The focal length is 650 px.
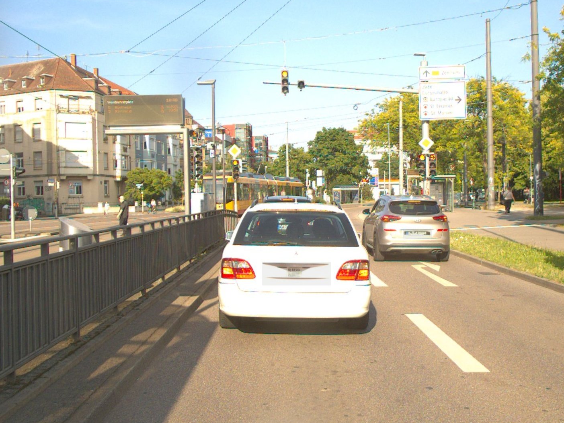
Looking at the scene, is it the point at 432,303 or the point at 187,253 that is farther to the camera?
the point at 187,253

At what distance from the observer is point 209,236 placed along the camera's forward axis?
16.5m

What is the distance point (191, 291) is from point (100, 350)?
3.94m

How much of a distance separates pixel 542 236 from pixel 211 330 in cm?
1587

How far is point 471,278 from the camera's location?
12.8m

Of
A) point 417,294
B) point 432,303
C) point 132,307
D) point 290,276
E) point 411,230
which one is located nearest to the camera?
point 290,276

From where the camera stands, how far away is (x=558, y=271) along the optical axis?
12423 mm

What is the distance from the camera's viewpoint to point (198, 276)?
11865 mm

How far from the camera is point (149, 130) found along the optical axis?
1379cm

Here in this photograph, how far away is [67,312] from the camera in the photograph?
589cm

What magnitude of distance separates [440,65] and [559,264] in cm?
1262

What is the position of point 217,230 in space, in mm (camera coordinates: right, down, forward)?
(-1798, 508, 18142)

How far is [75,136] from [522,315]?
77201 millimetres

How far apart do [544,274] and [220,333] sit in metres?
7.38

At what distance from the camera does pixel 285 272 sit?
693cm

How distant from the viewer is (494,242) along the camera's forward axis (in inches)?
761

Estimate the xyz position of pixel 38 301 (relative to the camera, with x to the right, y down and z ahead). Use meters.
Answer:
(-1.92, 0.68, 5.22)

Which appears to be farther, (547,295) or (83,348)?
(547,295)

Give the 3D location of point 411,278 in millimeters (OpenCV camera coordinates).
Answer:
(2597, 1287, 12959)

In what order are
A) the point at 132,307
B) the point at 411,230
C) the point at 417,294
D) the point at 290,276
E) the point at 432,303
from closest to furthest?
1. the point at 290,276
2. the point at 132,307
3. the point at 432,303
4. the point at 417,294
5. the point at 411,230

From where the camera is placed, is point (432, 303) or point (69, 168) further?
point (69, 168)

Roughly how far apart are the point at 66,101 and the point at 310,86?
62.7m

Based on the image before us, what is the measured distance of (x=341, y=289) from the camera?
22.2ft
